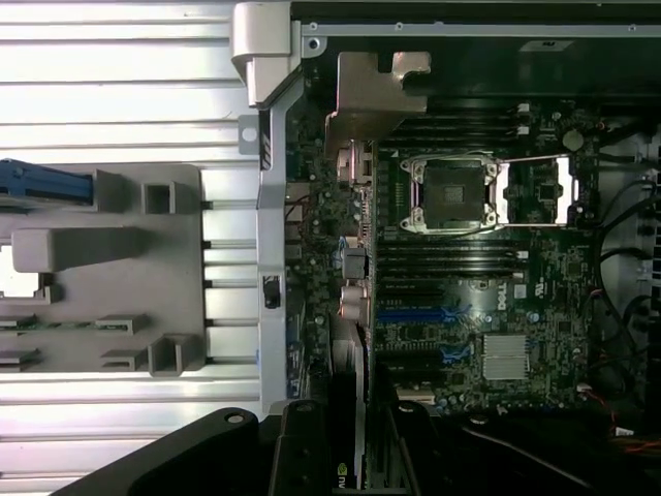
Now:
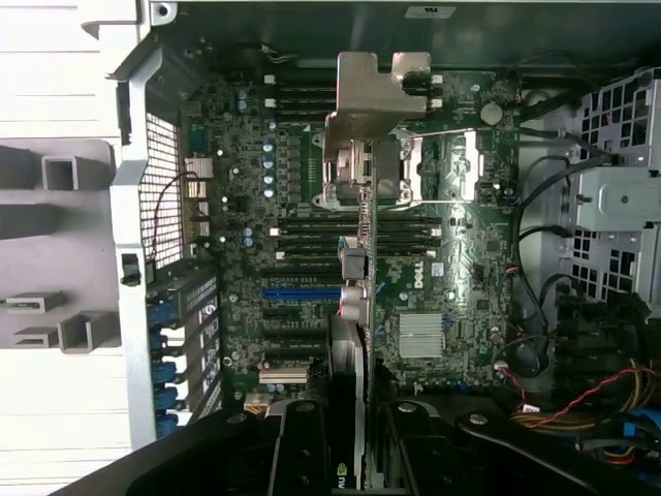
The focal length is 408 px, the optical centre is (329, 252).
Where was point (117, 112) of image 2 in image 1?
[257, 138]
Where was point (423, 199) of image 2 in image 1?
[508, 223]
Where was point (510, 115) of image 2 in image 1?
[590, 141]
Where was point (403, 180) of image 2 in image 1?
[488, 204]
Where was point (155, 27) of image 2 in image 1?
[304, 59]
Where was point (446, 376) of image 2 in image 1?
[529, 398]
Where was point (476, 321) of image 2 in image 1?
[558, 343]
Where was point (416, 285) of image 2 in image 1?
[500, 307]
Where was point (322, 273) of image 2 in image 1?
[407, 295]
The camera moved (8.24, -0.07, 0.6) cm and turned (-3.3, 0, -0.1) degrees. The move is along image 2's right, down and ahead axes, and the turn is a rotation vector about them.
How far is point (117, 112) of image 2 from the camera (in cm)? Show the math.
Same point in image 1: (257, 138)
Lens distortion: small
Corrected for the turn = (257, 138) rotated by (3.3, 0, 0.1) degrees = (256, 112)
Shift in x = 256 - 117 = 139 px
Pixels from centre = 256 - 329 = -73 px
Depth = (focal length * move right - pixels from centre * move ahead) / shift = (408 * 8.24 - (-73) * 0.6) / 139 = (3361.92 - (-43.8)) / 139 = 3405.72 / 139 = 24.5 cm
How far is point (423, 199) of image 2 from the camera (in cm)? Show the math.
Same point in image 1: (508, 223)
Lens distortion: small
Corrected for the turn = (508, 223) rotated by (3.3, 0, 0.1) degrees = (509, 200)
Shift in x = 509 - 423 = 86 px
Pixels from centre = 509 - 329 = 180 px
Depth = (focal length * move right - pixels from centre * move ahead) / shift = (408 * 8.24 - 180 * 0.6) / 86 = (3361.92 - 108) / 86 = 3253.92 / 86 = 37.8 cm
